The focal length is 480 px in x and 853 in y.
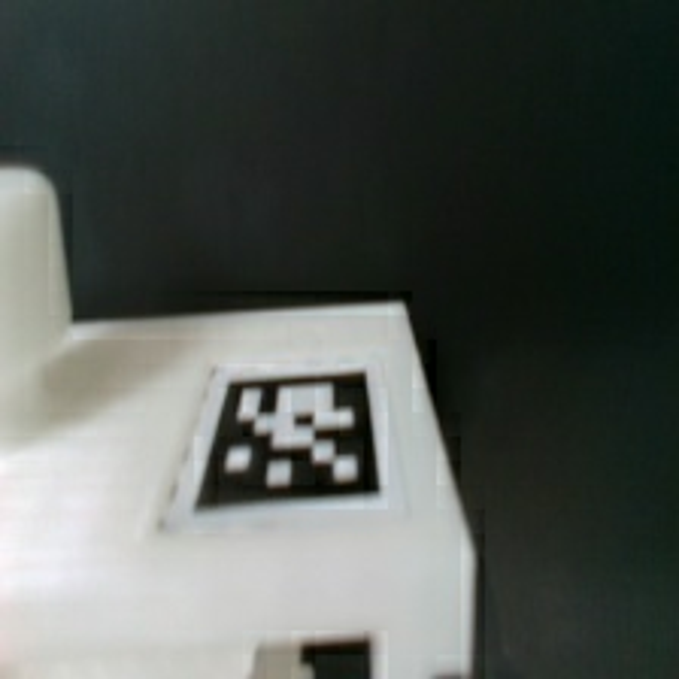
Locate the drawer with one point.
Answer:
[107, 456]

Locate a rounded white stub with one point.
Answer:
(25, 259)

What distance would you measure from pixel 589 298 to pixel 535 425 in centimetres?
1.7

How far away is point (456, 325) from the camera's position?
3.60 inches

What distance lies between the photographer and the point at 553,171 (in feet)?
0.286

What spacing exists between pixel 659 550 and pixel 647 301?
0.030m

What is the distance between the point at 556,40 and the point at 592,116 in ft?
0.034

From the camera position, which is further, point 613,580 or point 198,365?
point 613,580

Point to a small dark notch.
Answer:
(334, 653)

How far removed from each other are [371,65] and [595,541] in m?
0.070

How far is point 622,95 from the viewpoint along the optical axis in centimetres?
8.5

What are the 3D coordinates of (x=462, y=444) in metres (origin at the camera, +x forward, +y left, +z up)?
(0.095, -0.023, -0.012)

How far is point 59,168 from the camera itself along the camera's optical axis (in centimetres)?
8.7

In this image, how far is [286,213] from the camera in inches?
3.47

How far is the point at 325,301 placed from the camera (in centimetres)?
9.1

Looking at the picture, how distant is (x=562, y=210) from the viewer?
0.088 meters

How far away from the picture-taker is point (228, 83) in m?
0.085

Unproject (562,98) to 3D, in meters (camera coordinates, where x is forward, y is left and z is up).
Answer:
(0.085, -0.039, 0.024)
